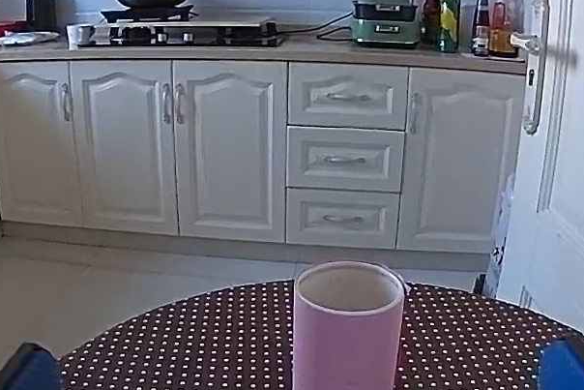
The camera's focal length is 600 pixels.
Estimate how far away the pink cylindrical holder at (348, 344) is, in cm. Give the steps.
True size ~ 7.8 cm
Edges: (292, 344), (399, 348)
Size in pixels = sqrt((399 - 292)**2 + (348 - 344)**2) = 107 px
Distance = focal length * true size / size in pixels = 600 * 7.8 / 107 = 43.7 cm
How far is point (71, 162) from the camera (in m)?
2.16
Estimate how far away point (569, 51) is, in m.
0.87
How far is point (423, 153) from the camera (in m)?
2.02
